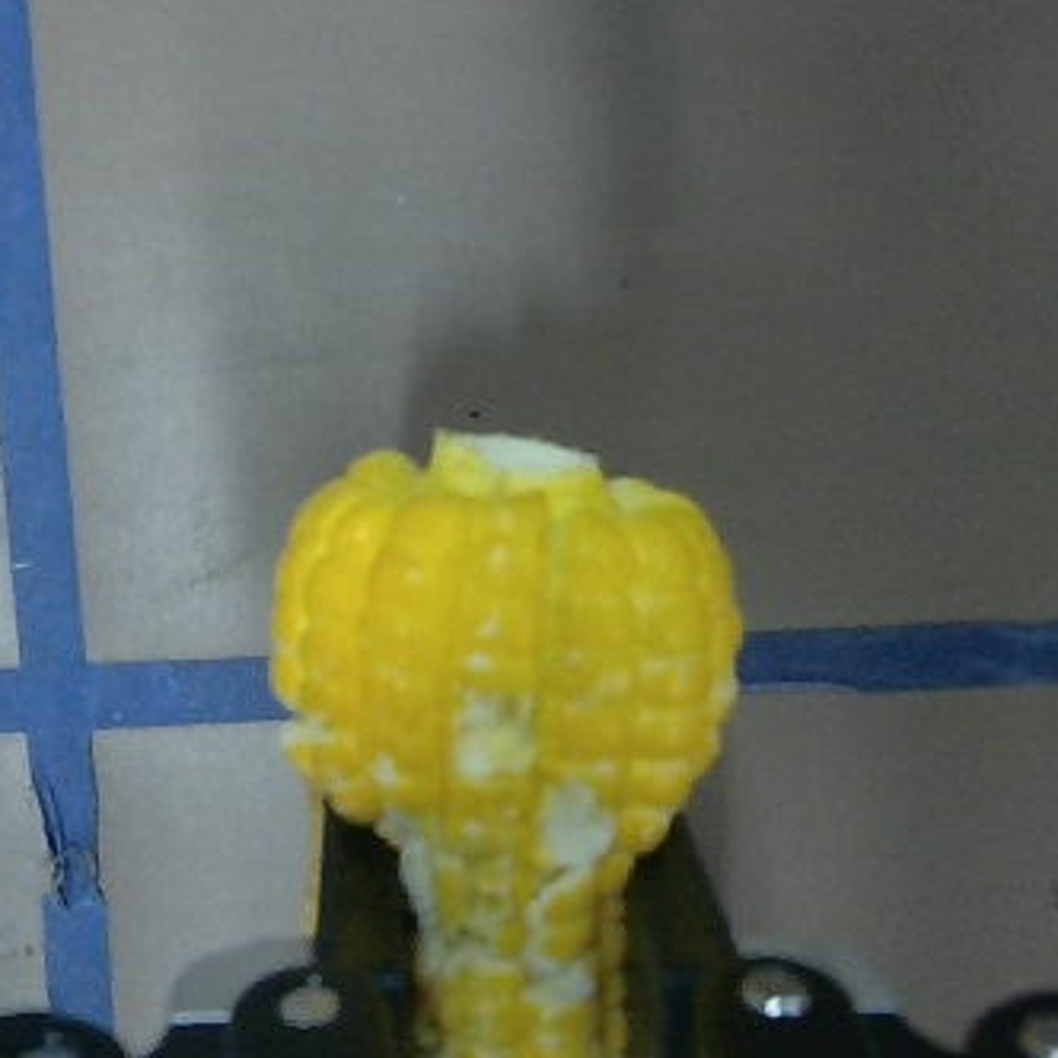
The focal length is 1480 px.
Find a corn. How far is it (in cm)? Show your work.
Pixel: (505, 623)
Edge pixels: (293, 763), (691, 783)
Size in pixels = sqrt((691 - 293)^2 + (783 - 763)^2) = 399 px
Actual size: about 3.9 cm
Distance from the camera = focal length * actual size / size in pixels = 1480 * 3.9 / 399 = 14.5 cm
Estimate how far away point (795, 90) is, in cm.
21.5
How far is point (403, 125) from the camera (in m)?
0.217
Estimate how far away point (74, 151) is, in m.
0.219
